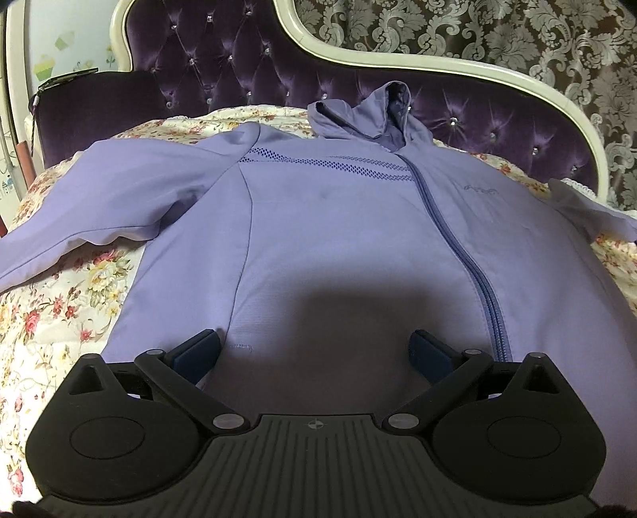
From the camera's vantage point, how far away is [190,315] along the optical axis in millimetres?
139

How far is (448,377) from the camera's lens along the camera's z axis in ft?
0.25

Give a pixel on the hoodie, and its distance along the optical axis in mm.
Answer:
(337, 239), 184 mm

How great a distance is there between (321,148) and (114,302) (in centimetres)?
23.7

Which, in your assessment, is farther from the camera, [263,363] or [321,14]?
[321,14]

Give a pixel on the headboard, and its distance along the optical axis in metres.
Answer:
(239, 68), 0.592 metres

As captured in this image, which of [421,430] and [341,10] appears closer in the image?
[421,430]

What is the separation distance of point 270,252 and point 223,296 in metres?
0.04

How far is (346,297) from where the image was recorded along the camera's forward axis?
0.491ft

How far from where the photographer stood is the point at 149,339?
12.9cm

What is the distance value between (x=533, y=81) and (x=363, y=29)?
38.3 centimetres

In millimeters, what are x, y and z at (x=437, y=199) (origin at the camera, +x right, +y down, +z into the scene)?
(110, -59, 249)

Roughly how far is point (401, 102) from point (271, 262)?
1.365 ft

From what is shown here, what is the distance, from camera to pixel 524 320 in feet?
0.47

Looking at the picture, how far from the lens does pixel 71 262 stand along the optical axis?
18.7cm

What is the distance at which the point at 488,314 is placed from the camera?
14.2cm

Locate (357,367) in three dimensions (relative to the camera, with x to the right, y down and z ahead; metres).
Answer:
(0.018, 0.045, 0.122)

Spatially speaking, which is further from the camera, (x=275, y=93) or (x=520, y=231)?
(x=275, y=93)

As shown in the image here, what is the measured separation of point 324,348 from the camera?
0.421 ft
